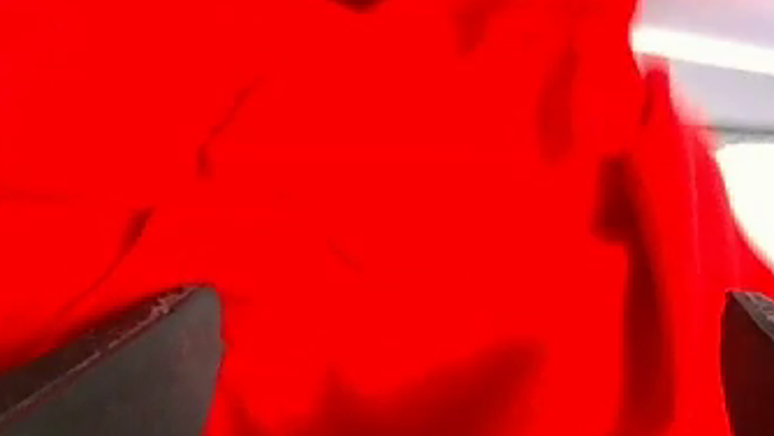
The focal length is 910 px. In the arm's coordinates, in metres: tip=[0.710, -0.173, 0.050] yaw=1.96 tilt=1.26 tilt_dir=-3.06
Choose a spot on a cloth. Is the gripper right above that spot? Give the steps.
Cloth: at (107, 163)
Spot straight below the gripper: (349, 327)
Error right in the picture ≈ -0.047 m
Error up in the picture ≈ 0.023 m
Picture right, in the arm's axes = (cos(yaw), sin(yaw)) = (cos(1.96), sin(1.96)) = (-0.379, 0.925)
Picture up, in the arm's axes = (-sin(yaw), cos(yaw)) = (-0.925, -0.379)
Move = error right * picture right + error up * picture up = -0.047 * (-0.379, 0.925) + 0.023 * (-0.925, -0.379) = (-0.003, -0.052) m
New position = tip + move = (0.710, -0.173) + (-0.003, -0.052) = (0.707, -0.225) m
Distance to move = sqrt((-0.003)^2 + (-0.052)^2) = 0.052 m
Lined up (within 0.02 m)? 0.052 >= 0.02, so no
